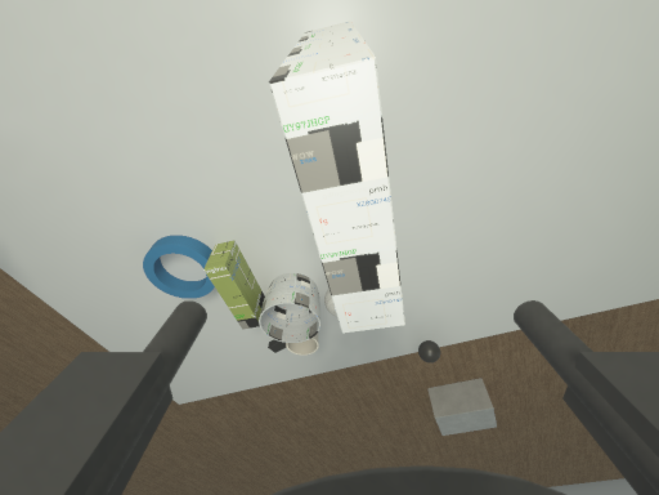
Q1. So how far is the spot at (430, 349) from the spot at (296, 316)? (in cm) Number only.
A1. 24.8

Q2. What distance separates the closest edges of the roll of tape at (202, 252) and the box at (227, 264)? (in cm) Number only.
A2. 0.8

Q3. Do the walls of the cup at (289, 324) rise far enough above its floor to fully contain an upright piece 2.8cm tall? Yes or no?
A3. yes

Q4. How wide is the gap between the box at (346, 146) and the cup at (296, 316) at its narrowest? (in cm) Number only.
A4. 16.0

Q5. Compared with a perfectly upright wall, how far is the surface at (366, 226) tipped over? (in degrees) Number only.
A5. 90

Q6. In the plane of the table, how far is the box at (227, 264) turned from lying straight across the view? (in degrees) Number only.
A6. 75

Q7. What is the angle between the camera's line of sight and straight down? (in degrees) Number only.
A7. 37

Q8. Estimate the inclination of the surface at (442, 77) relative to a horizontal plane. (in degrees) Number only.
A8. 0

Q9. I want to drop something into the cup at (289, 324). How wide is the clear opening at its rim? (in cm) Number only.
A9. 8.7

